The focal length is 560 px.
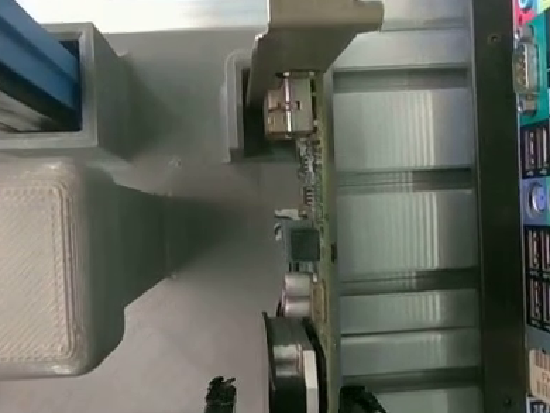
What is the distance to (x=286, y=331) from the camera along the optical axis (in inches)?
5.65

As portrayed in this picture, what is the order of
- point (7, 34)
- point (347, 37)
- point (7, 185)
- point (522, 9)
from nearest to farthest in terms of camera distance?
point (7, 185) → point (347, 37) → point (7, 34) → point (522, 9)

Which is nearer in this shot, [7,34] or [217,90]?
[7,34]

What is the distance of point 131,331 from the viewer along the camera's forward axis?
0.683 feet

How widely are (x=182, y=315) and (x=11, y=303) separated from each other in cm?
14.5

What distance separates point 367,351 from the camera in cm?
21.8

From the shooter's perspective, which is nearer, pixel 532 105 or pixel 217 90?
pixel 532 105

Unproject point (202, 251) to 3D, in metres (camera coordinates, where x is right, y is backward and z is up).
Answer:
(-0.028, -0.210, -0.017)

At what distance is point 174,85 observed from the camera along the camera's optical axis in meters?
0.21

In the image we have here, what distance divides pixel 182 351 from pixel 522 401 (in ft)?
0.42

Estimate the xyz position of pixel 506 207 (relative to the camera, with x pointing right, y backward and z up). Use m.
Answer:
(0.084, -0.202, -0.001)

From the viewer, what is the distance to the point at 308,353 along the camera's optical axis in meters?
0.14

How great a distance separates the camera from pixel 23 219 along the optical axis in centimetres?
6.8

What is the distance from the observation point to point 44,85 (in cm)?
14.6

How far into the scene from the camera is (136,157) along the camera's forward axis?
0.21m

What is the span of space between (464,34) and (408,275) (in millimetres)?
97
